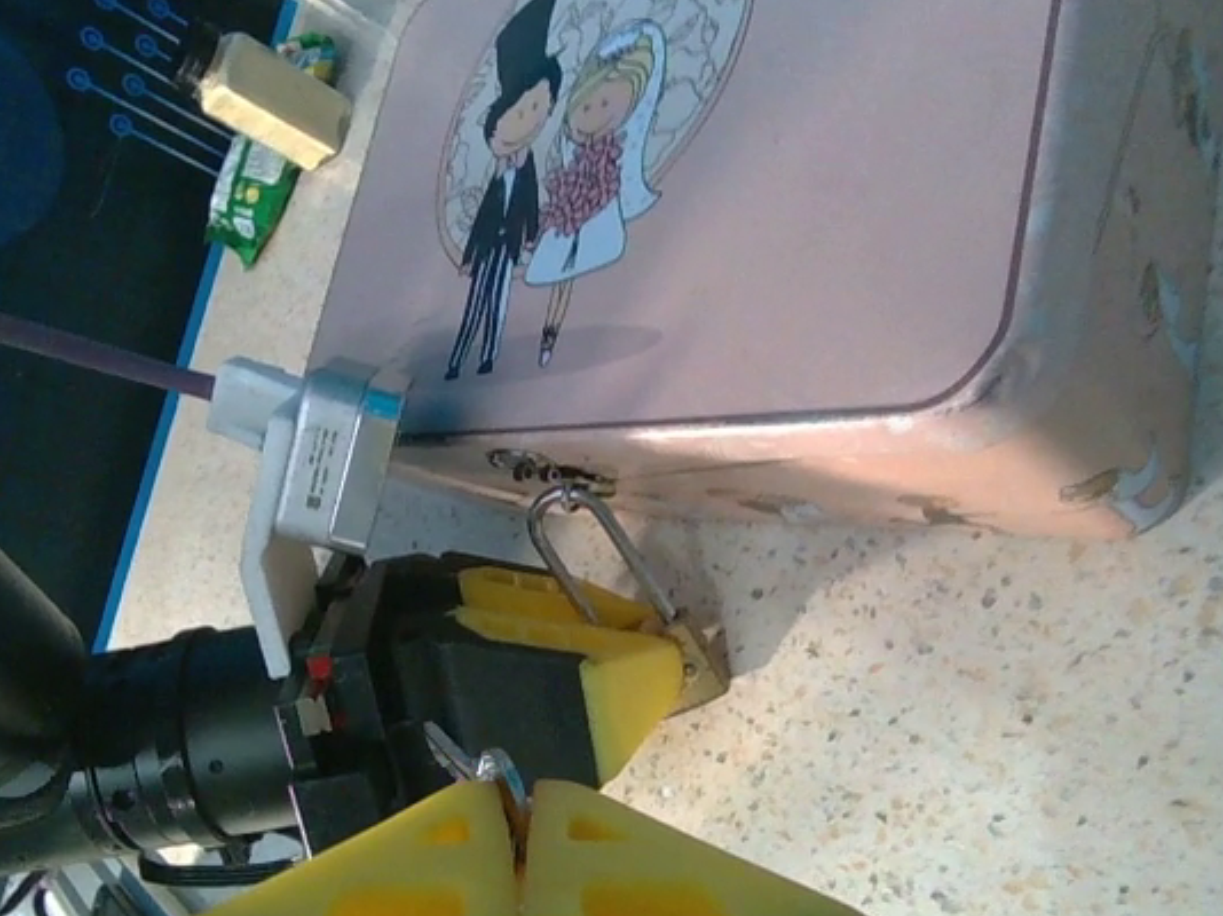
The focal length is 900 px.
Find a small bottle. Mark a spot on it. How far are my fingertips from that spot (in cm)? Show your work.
Where the fingertips would meet: pixel (522, 834), depth ≈ 9.3 cm
Small bottle: pixel (243, 85), depth ≈ 54.0 cm
Forward = object depth - fingertip depth = 54.0 - 9.3 = 44.7 cm
Right of the fingertips ≈ -16.2 cm
Down from the fingertips ≈ -28.7 cm
Total distance = sqrt(forward^2 + right^2 + down^2) = sqrt(44.7^2 + (-16.2)^2 + (-28.7)^2) = 55.5 cm
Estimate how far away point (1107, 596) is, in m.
0.187
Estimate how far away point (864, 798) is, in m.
0.214
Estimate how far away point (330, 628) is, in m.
0.221
